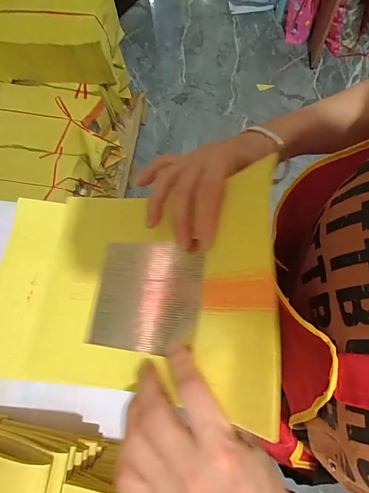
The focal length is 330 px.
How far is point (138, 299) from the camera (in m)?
0.259
